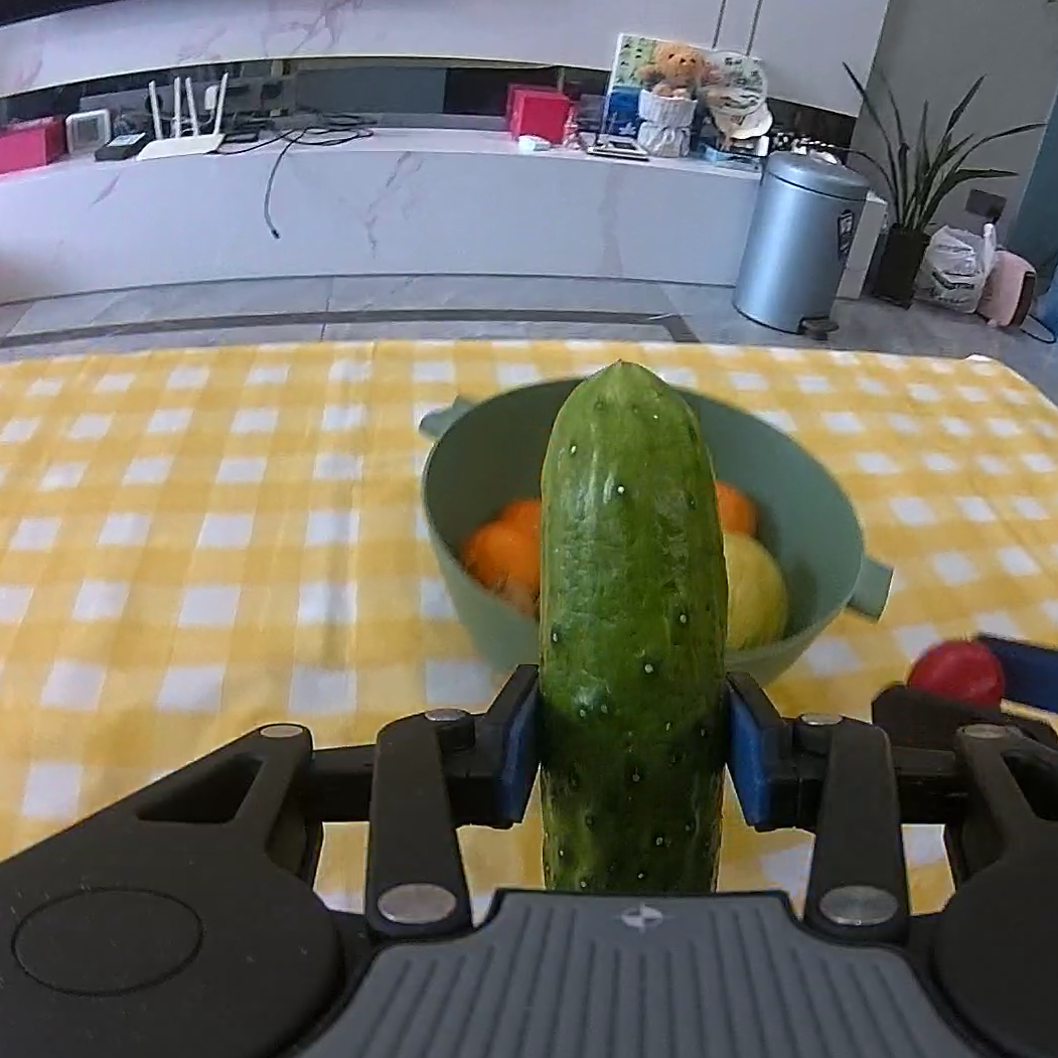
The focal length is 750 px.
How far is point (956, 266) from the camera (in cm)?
203.8
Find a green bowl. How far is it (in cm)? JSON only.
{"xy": [824, 531], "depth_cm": 35.2}
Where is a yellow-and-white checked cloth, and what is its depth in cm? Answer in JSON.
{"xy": [85, 541], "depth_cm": 33.1}
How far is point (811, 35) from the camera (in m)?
1.717
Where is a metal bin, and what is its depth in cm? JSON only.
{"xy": [799, 239], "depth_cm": 159.2}
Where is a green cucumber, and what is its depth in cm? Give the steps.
Location: (633, 601)
Edges: (540, 627), (727, 629)
Size in the image = sqrt((727 - 540)**2 + (629 - 627)**2) = 187 px
Real size ~ 3.3 cm
Depth = focal length * real size / size in the image = 750 * 3.3 / 187 = 13.2 cm
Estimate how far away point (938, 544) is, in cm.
46.9
